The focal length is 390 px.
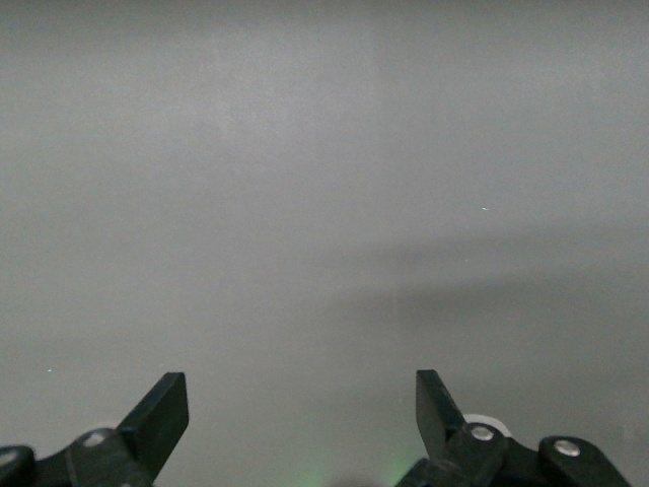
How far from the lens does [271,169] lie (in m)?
0.557

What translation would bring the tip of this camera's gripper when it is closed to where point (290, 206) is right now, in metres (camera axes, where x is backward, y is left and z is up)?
(-0.404, 0.043, 0.122)

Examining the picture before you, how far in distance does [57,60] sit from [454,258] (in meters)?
0.621

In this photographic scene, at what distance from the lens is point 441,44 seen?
0.513 m

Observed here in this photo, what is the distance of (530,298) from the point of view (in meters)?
0.587

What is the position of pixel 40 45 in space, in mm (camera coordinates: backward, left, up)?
(-529, 390, 275)

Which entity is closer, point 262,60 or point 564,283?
point 262,60

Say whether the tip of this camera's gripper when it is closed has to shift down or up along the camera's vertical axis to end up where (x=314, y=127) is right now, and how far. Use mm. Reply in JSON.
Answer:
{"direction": "up", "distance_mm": 229}

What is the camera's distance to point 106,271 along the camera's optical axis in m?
0.600

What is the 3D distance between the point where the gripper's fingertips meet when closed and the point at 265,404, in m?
0.525

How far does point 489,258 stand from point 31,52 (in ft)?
2.298

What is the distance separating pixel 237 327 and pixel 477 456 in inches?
21.72

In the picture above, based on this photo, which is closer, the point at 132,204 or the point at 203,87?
the point at 203,87

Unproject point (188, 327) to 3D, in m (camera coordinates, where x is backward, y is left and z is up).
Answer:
(-0.616, 0.219, -0.125)

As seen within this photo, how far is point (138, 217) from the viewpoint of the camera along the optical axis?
579 mm

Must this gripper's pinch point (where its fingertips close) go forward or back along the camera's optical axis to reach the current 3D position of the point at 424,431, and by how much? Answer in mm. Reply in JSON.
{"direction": "back", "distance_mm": 26}

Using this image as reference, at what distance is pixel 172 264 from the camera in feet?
1.948

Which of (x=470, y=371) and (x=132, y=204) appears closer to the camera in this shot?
(x=132, y=204)

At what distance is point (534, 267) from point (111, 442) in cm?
59.6

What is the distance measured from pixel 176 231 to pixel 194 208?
4.5 cm

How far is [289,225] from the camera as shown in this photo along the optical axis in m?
0.575

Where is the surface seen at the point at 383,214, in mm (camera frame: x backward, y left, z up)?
(-566, -81, 48)

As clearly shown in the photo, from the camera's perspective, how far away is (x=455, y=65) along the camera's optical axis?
1.701ft

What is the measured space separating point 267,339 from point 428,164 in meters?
0.357

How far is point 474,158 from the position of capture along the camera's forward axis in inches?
21.44
